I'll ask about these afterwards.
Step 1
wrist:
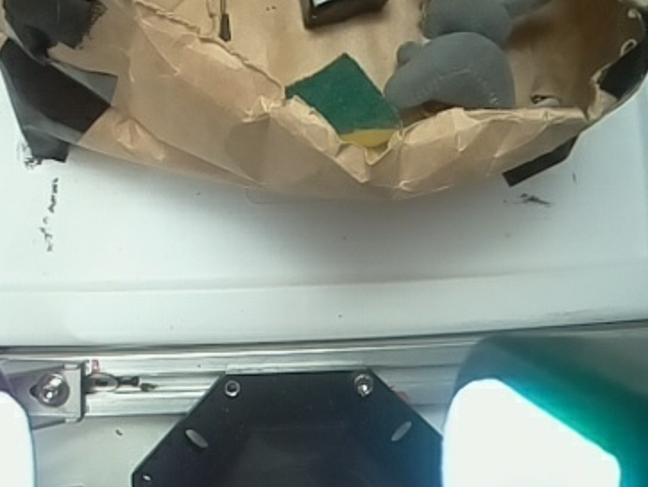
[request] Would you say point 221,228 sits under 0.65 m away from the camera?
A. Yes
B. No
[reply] A. Yes
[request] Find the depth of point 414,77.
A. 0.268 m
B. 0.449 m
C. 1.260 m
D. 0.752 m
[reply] A. 0.268 m
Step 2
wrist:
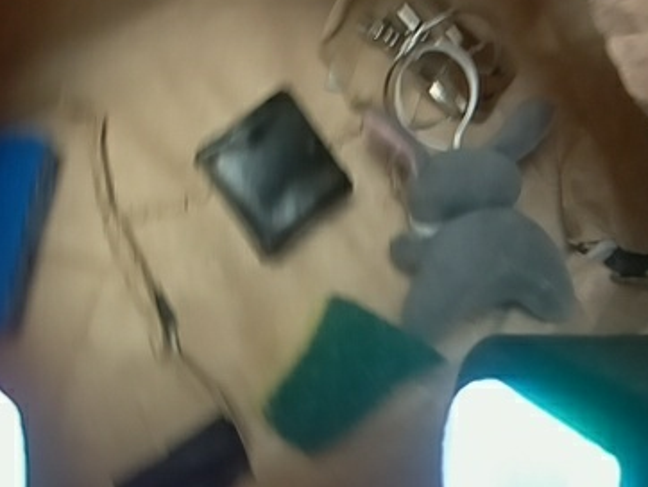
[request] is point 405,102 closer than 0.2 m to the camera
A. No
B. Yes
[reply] A. No
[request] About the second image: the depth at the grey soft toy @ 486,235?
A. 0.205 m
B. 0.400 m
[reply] A. 0.205 m
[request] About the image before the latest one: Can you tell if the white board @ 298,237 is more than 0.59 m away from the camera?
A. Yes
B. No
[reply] B. No
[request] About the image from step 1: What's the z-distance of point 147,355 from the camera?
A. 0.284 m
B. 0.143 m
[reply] A. 0.284 m
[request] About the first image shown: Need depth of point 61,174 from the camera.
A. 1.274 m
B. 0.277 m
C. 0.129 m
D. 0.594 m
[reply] B. 0.277 m
